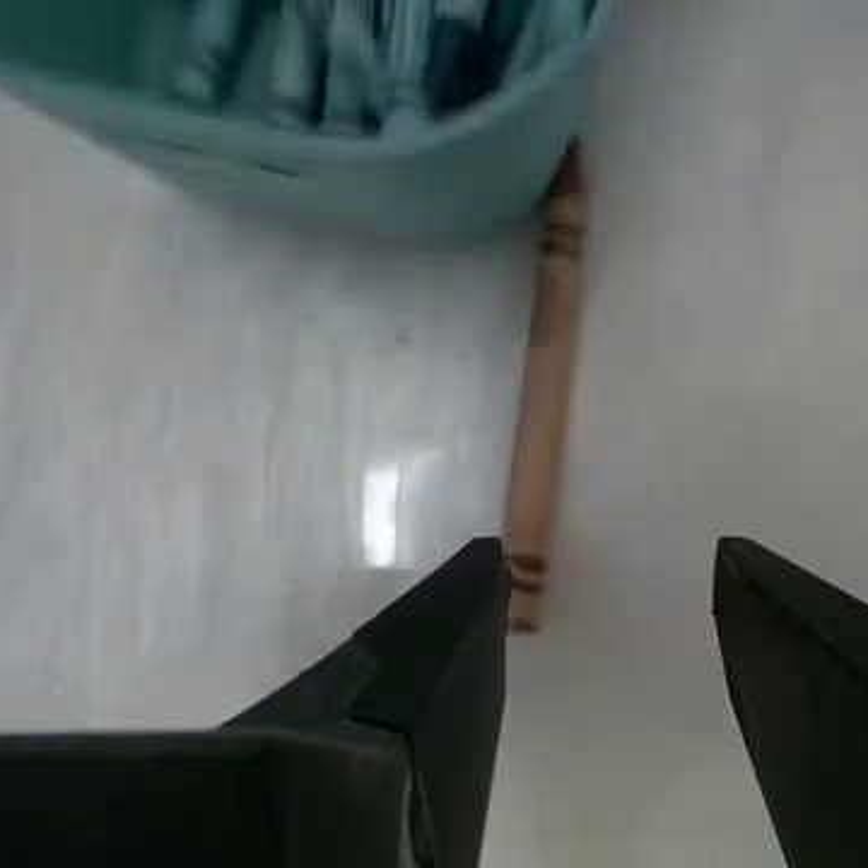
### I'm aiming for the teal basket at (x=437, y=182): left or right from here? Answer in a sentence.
Aligning the TCP with the teal basket at (x=437, y=182) requires a shift to the left.

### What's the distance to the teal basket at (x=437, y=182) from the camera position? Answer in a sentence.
The teal basket at (x=437, y=182) is at a depth of 11.5 cm.

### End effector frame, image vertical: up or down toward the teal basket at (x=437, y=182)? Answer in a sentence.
In the wrist camera frame, the gripper points at the teal basket at (x=437, y=182) by going up.

